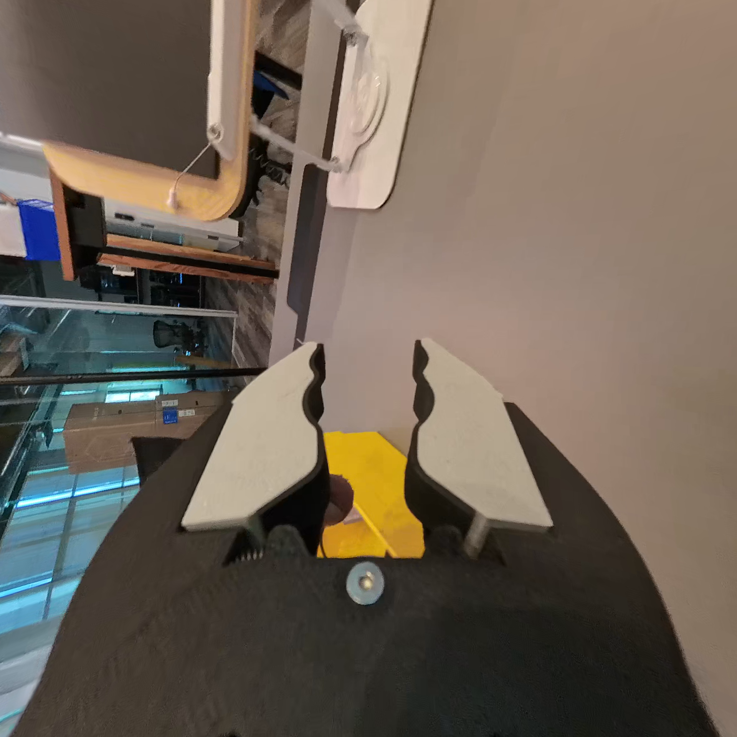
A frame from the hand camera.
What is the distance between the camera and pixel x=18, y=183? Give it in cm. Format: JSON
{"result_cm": 263.9}
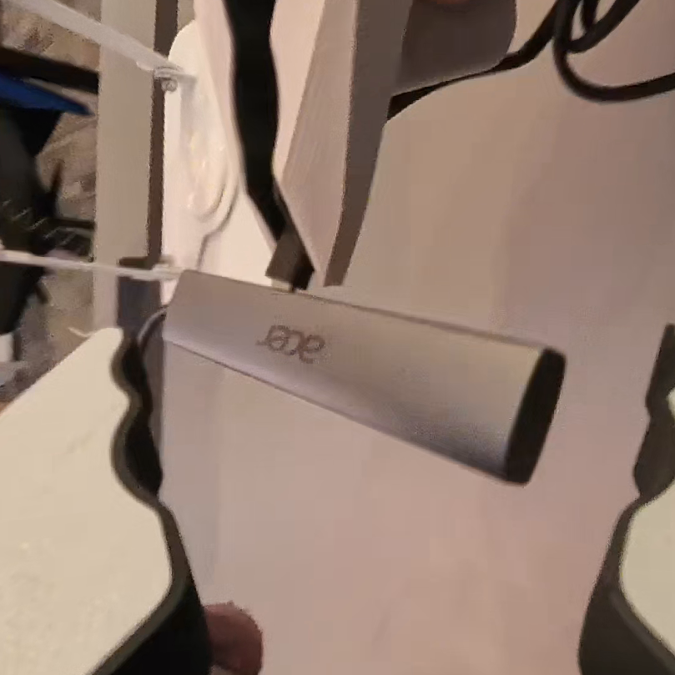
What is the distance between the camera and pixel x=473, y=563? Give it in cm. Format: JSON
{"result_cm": 28.3}
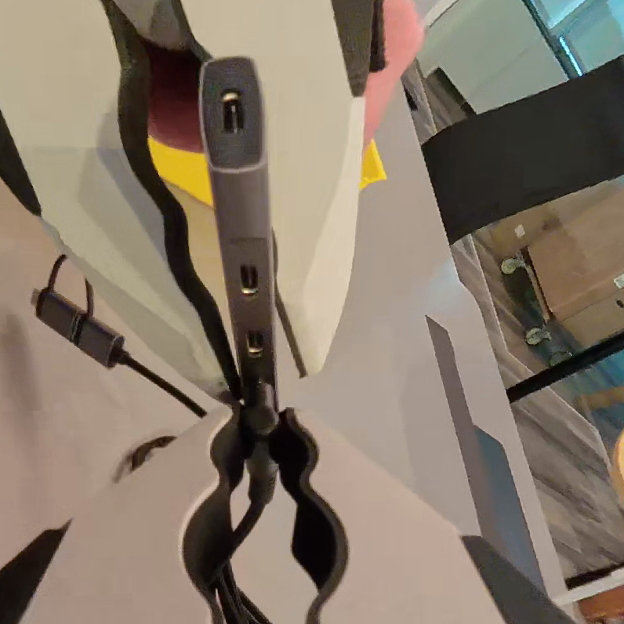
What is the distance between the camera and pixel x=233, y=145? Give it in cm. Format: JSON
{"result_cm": 10.2}
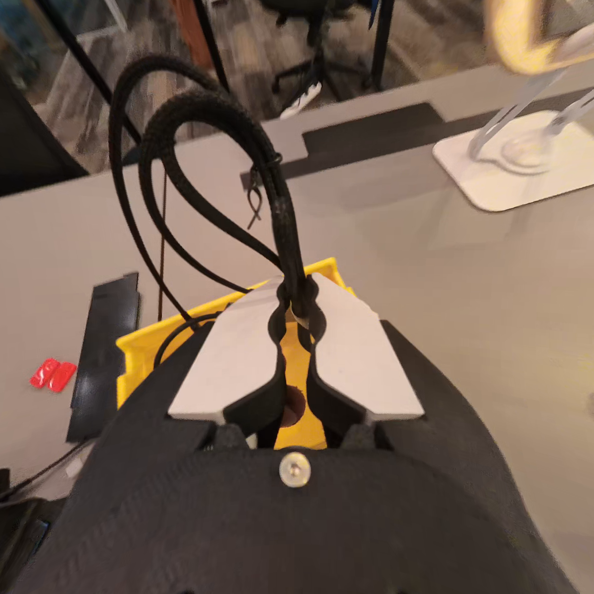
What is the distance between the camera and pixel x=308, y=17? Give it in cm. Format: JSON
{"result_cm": 122.3}
